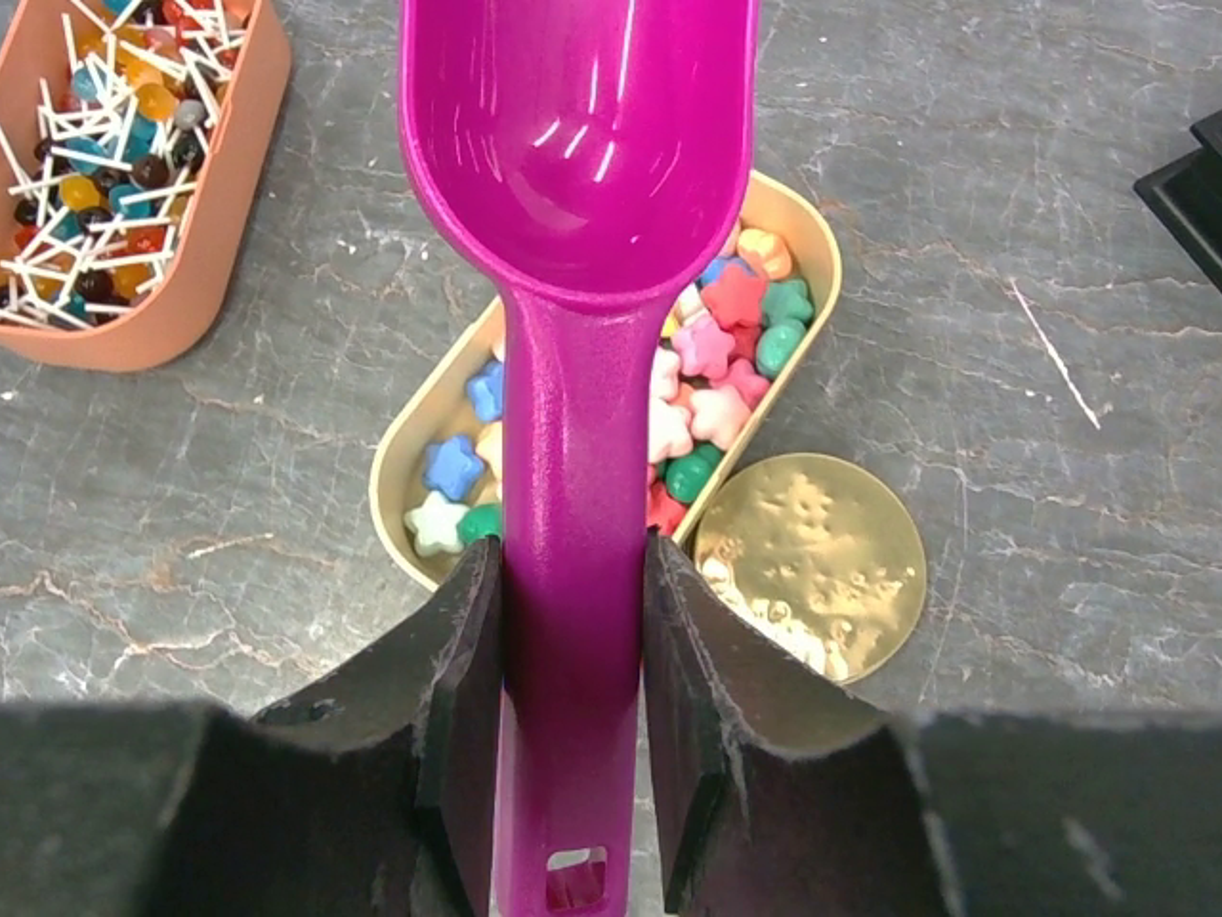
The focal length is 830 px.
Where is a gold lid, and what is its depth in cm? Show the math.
Location: (812, 558)
Edges: (721, 485), (915, 624)
Apparent size = √((915 − 721)² + (624 − 485)²) = 239 px
Physical size ≈ 8.2 cm
Distance = focal length × physical size / apparent size = 830 × 8.2 / 239 = 28.5 cm
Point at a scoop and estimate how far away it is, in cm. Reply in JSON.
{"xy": [575, 100], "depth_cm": 14.9}
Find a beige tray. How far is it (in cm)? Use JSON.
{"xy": [778, 211], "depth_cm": 30.8}
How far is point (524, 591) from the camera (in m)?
0.131
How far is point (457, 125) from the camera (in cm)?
13.6
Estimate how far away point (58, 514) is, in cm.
31.9
